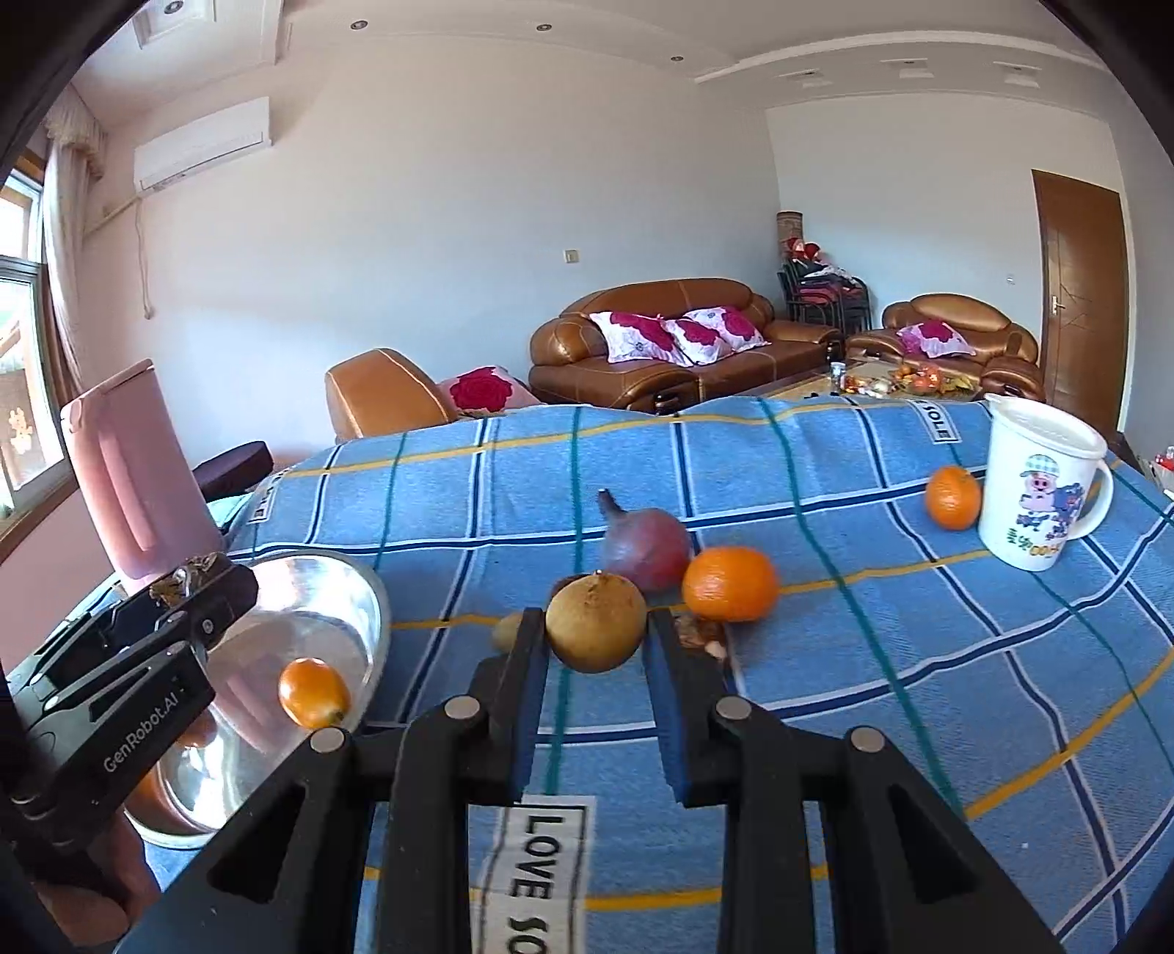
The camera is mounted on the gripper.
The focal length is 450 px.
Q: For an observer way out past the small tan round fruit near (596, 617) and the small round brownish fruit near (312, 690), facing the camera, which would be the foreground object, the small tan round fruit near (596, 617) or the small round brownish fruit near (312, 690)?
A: The small round brownish fruit
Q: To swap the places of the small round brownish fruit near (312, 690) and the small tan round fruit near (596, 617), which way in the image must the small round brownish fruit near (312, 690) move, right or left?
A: Right
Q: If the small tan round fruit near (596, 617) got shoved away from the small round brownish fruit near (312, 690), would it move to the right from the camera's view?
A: Yes
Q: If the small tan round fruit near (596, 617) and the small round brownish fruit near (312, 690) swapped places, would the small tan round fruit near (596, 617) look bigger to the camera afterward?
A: No
